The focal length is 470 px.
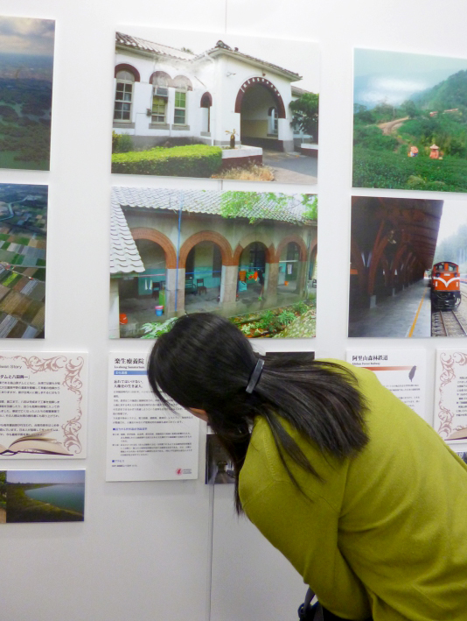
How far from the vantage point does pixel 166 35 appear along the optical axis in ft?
4.44

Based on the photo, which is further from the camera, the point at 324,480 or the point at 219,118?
the point at 219,118

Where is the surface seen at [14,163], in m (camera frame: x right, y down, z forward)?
(-0.62, -0.42, 1.33)

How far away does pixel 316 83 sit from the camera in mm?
1422

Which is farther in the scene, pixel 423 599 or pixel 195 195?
pixel 195 195

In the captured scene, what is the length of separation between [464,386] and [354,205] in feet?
2.29

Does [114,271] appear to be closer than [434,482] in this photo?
No

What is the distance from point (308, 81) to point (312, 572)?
1.30 meters

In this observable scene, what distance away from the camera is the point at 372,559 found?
873 mm

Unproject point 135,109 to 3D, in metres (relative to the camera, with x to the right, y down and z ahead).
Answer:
(-0.28, -0.58, 1.36)

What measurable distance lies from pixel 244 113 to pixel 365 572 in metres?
1.22

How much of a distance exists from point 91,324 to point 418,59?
4.26 feet

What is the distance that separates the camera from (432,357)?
5.06 feet

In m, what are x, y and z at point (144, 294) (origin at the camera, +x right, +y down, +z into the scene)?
(-0.26, -0.05, 1.38)

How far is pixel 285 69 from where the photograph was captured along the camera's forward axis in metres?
1.41

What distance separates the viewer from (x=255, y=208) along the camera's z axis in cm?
142

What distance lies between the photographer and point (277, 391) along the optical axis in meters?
0.86

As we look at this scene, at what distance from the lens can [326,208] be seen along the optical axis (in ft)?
4.79

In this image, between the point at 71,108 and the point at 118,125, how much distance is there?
0.14m

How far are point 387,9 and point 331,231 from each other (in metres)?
0.70

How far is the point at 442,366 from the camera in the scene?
5.04 feet
